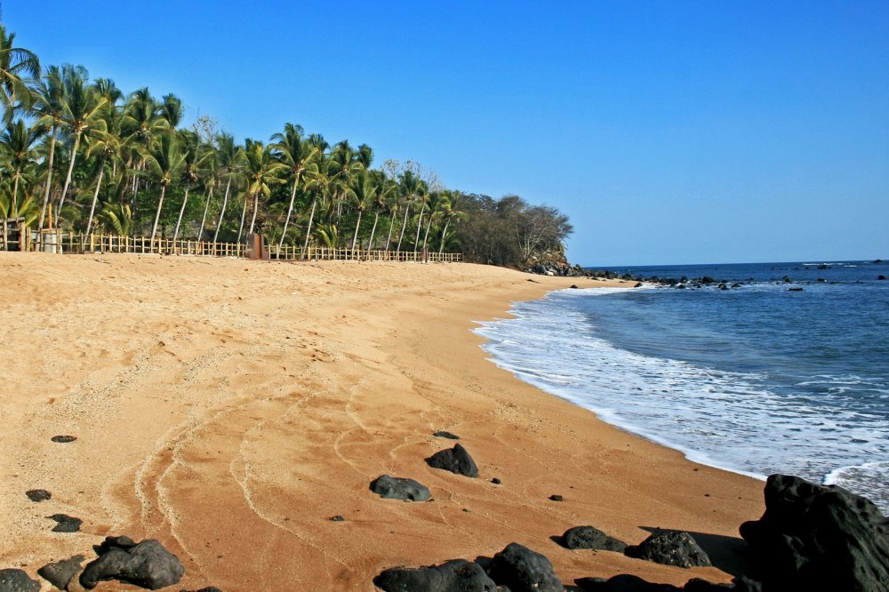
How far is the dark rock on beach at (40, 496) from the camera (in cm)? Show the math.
Opposite edges: (26, 496), (51, 493)
Actual size ≈ 18.4 cm
Size in pixels = √((51 - 26)² + (496 - 493)²) = 25 px
Focal length ≈ 660 px
Distance from the camera = focal length · actual size / size in pixels = 660 · 18.4 / 25 = 485.8 cm
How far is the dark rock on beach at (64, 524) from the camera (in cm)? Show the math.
Opposite edges: (50, 519), (80, 519)
Actual size ≈ 20.3 cm
Size in pixels = 80 - 50 = 30 px
Distance from the camera = focal length · actual size / size in pixels = 660 · 20.3 / 30 = 446.6 cm
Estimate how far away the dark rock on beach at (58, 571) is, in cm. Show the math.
Opposite edges: (81, 555), (59, 589)
Actual size ≈ 23.6 cm
Size in pixels = √((81 - 59)² + (589 - 555)²) = 40 px
Distance from the camera = focal length · actual size / size in pixels = 660 · 23.6 / 40 = 389.4 cm
